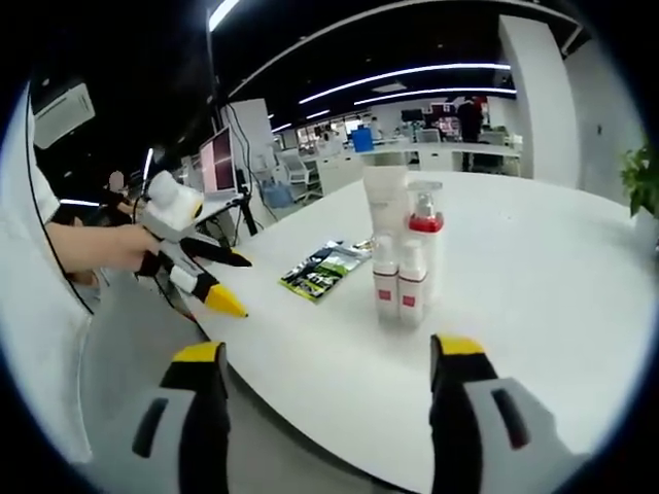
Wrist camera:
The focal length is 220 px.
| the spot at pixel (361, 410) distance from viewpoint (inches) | 6.5 |
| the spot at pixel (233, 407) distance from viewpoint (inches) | 7.3 |
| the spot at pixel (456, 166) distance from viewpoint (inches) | 78.3 |
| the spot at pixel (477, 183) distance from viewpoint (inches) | 27.5 |
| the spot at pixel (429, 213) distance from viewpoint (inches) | 8.3 |
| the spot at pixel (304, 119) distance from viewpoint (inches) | 189.3 |
